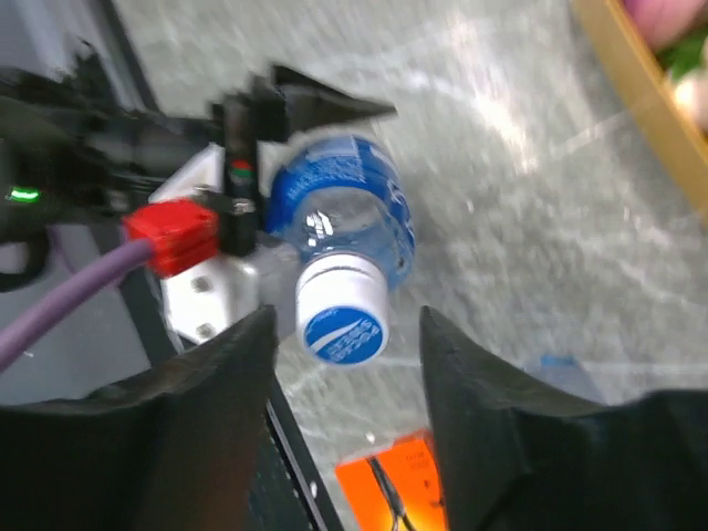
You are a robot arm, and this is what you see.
[request] In a coordinate system for this image where y increases upward, would the cap at (343, 290) get a lower y value than the bottle at (337, 209)?
[reply] yes
[request] If a printer prints this photo starting from its top edge, which of the cap at (343, 290) or the bottle at (337, 209) gets printed first?
[reply] the bottle
